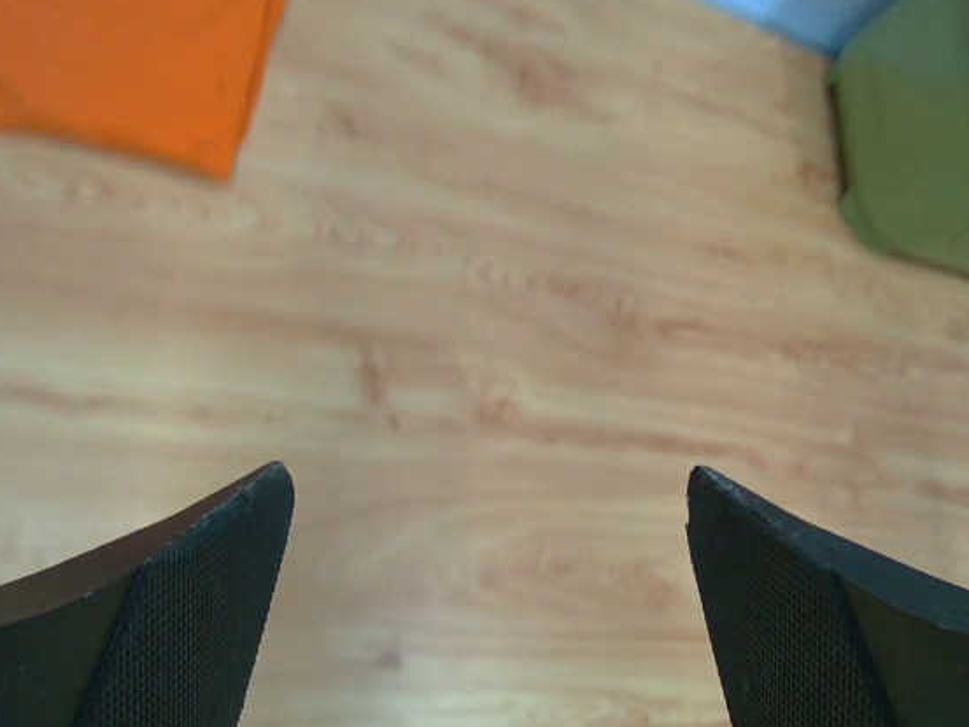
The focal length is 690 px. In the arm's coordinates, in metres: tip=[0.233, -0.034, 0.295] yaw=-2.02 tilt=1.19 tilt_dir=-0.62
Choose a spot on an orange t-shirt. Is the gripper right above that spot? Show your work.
Orange t-shirt: pixel (127, 56)
Spot straight below the gripper: (299, 550)
Gap right in the picture ≈ -0.127 m
Gap up in the picture ≈ 0.270 m
Picture right, in the arm's axes = (cos(yaw), sin(yaw)) = (cos(-2.02), sin(-2.02)) = (-0.434, -0.901)
Picture up, in the arm's axes = (-sin(yaw), cos(yaw)) = (0.901, -0.434)
Move = gap right × picture right + gap up × picture up = -0.127 × (-0.434, -0.901) + 0.270 × (0.901, -0.434) = (0.298, -0.003) m
New position = tip + move = (0.233, -0.034) + (0.298, -0.003) = (0.531, -0.037) m
Distance to move = √(0.298² + (-0.003)²) = 0.298 m
Lined up (within 0.02 m)? 0.298 ≥ 0.02, so no
